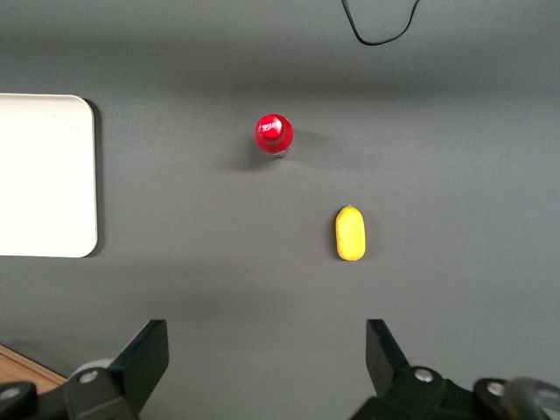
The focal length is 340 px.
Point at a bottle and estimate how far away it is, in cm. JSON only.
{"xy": [275, 136], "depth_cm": 39.0}
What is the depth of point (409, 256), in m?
0.572
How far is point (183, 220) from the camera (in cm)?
56.6
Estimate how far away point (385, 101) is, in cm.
54.6
